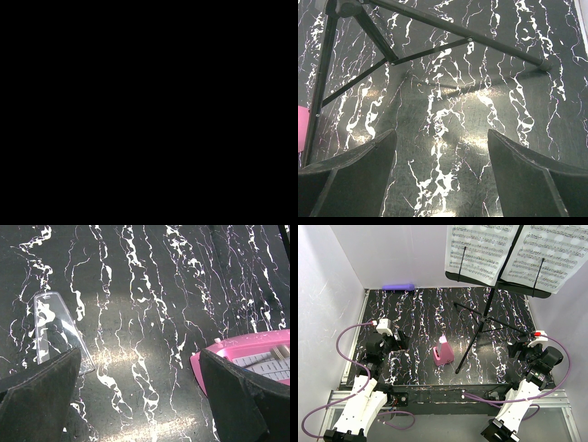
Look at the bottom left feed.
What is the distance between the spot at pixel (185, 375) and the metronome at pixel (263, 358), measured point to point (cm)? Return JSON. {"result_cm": 13.1}
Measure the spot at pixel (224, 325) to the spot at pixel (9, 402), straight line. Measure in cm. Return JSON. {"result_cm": 39.1}
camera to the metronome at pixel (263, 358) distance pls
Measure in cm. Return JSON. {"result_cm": 25.6}
